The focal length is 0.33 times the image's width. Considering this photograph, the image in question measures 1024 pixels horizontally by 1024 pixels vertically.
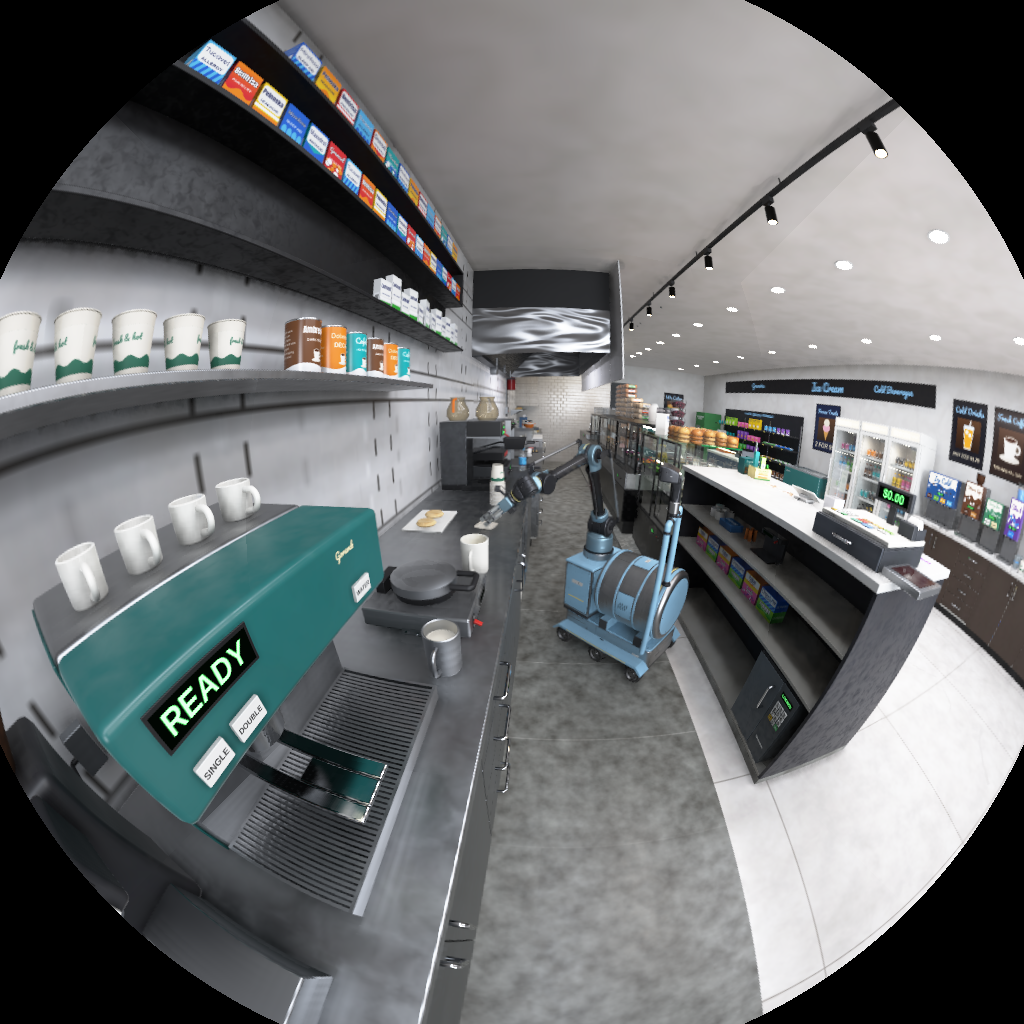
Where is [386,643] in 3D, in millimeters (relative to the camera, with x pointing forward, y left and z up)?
(787, 323, -339)

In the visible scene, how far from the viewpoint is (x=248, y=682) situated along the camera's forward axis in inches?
8.54

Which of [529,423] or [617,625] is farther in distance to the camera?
[529,423]

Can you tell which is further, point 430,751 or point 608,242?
point 608,242

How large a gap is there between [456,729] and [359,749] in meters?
0.19

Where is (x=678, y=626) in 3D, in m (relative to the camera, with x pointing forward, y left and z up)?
(2.289, -1.280, -0.880)

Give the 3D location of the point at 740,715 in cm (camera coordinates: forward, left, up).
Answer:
(128.1, -121.3, -108.0)

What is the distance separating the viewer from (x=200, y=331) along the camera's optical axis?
1.125 feet

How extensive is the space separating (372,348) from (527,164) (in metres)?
1.49

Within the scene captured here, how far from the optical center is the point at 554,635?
227.9 centimetres

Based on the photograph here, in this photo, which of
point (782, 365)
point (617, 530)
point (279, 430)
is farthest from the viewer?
point (782, 365)

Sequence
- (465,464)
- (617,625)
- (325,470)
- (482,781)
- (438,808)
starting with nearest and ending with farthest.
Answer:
(438,808) → (482,781) → (325,470) → (617,625) → (465,464)

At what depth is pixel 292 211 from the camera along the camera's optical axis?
1.808 ft

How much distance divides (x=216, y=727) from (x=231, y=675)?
52 millimetres

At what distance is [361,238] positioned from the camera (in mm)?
937

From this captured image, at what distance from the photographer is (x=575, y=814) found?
1.02 meters

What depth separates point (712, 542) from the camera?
2145 mm

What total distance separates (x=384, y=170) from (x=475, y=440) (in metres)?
2.29

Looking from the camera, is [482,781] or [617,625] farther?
[617,625]

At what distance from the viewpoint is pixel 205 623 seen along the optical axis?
190 mm

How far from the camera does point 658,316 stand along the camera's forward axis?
4.06m

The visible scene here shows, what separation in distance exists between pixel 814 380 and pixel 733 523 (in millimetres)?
5933

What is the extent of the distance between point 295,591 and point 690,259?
3422 millimetres
